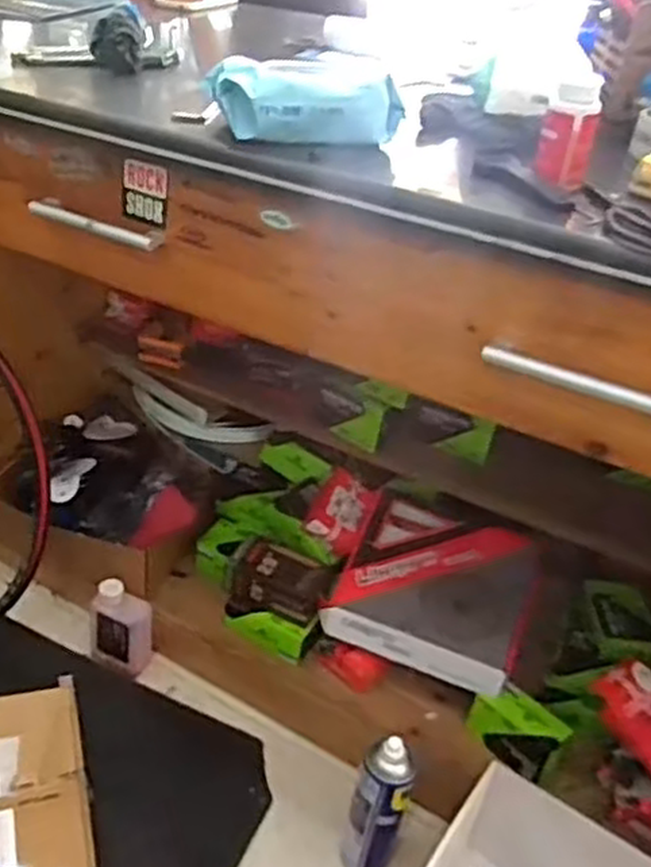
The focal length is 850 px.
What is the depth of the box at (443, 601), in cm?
120.2
